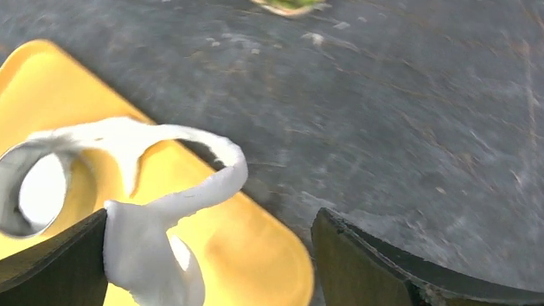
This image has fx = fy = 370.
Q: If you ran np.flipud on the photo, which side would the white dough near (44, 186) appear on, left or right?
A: left
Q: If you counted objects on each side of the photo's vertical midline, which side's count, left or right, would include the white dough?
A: left
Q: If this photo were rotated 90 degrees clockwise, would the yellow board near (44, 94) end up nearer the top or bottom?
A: top
